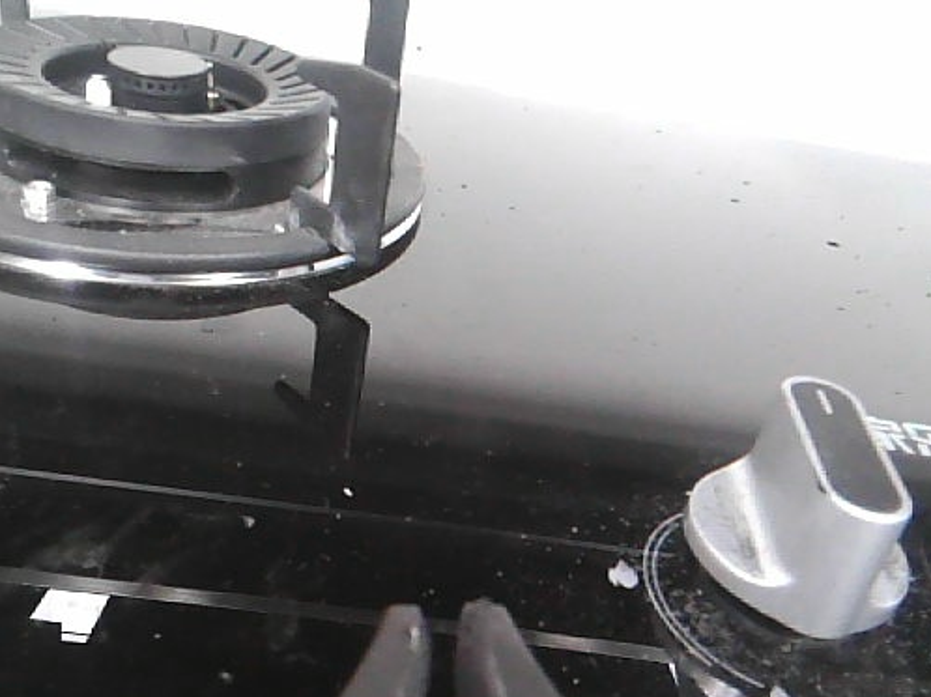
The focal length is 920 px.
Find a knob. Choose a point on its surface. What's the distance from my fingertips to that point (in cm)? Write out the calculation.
Where the fingertips would meet: at (444, 672), depth ≈ 11.6 cm
Knob: at (793, 527), depth ≈ 16.5 cm
Ahead = object depth − fingertip depth = 16.5 − 11.6 = 4.9 cm
Right of the fingertips ≈ 6.2 cm
Down from the fingertips ≈ -1.2 cm
Straight-line distance = √(ahead² + right² + down²) = √(4.9² + 6.2² + (-1.2)²) = 8.0 cm
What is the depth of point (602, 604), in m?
0.179
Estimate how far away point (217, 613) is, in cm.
16.3
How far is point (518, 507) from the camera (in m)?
0.199
